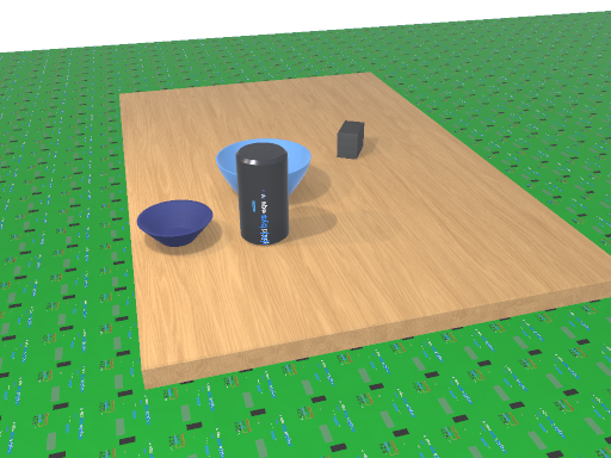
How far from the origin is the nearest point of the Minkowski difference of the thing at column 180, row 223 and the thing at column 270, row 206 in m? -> 0.035
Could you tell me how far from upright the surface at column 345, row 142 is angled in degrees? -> 0
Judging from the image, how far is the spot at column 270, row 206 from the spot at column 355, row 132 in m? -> 0.312
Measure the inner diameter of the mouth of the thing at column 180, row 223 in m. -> 0.092
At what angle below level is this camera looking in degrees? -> 31
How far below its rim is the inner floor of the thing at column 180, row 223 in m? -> 0.029
